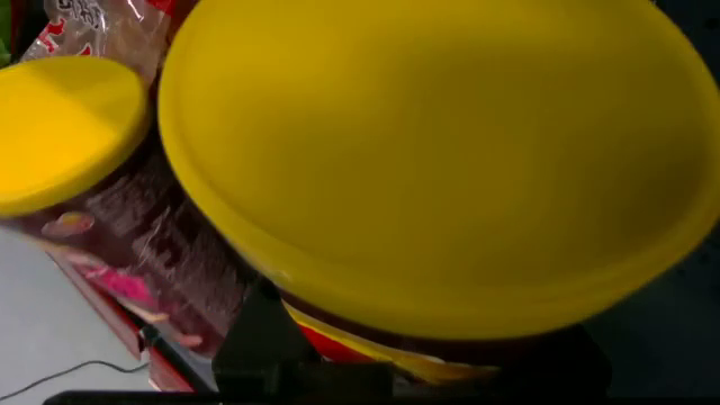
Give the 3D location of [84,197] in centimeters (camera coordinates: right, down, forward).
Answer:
(-7.5, -0.2, 10.2)

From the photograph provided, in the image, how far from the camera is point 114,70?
4.74 inches

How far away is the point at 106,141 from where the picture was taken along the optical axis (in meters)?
0.10

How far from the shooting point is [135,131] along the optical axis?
0.347 ft

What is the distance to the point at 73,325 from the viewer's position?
3.920ft

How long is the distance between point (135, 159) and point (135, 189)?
10 mm

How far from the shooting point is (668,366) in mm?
270

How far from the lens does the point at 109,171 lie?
0.337ft

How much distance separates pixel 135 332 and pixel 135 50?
247mm

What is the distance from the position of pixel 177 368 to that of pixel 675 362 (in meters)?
0.36

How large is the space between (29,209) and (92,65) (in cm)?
5.4

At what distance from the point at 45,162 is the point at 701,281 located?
1.321 feet

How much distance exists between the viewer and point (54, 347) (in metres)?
1.17

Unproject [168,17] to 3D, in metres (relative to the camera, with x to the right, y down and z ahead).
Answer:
(-0.170, -0.167, 0.331)

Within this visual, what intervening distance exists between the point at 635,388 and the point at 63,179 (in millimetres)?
347

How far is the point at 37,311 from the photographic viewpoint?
4.004ft

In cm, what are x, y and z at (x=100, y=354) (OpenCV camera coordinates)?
(-79.6, 46.6, 114.6)

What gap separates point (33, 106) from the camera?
11.0cm
